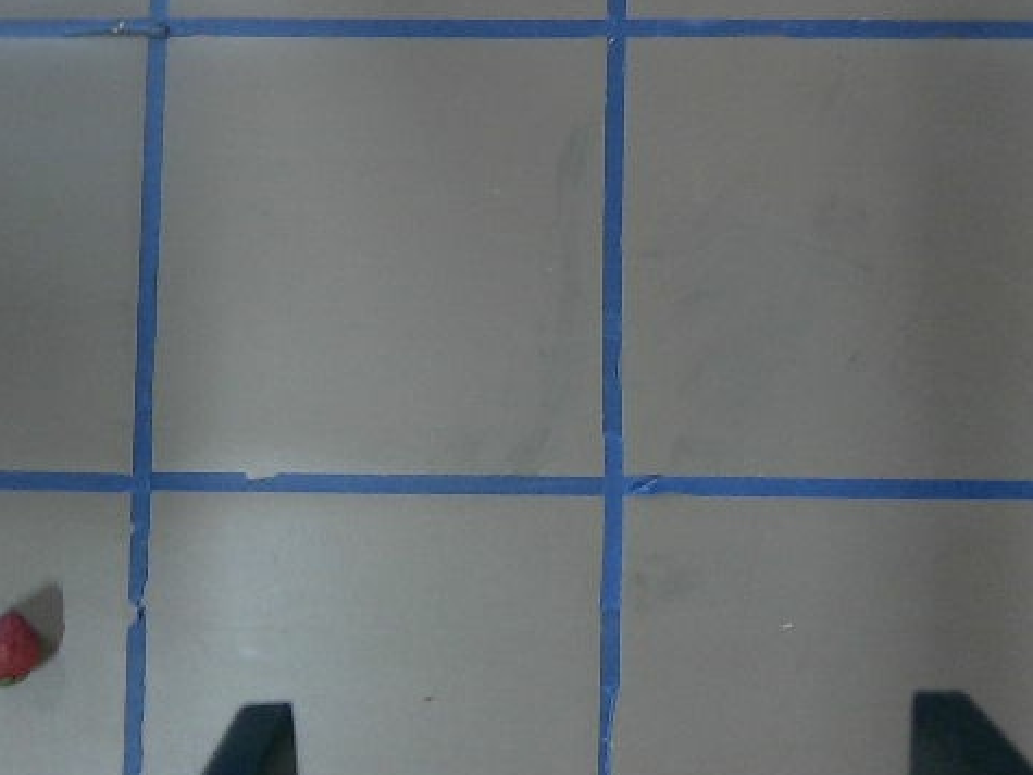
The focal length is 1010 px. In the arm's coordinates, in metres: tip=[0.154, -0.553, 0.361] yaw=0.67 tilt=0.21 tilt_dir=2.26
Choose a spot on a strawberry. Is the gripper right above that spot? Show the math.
Strawberry: at (7, 649)
Spot straight below the gripper: (559, 545)
Gap right in the image ≈ -0.271 m
Gap up in the image ≈ -0.043 m
Image right, in the arm's axes = (cos(yaw), sin(yaw)) = (cos(0.67), sin(0.67)) = (0.784, 0.621)
Image up, in the arm's axes = (-sin(yaw), cos(yaw)) = (-0.621, 0.784)
Move = gap right × image right + gap up × image up = -0.271 × (0.784, 0.621) + (-0.043) × (-0.621, 0.784) = (-0.186, -0.202) m
New position = tip + move = (0.154, -0.553) + (-0.186, -0.202) = (-0.032, -0.755) m
Length of the move = √((-0.186)² + (-0.202)²) = 0.275 m
Lined up (within 0.02 m)? 0.275 ≥ 0.02, so no
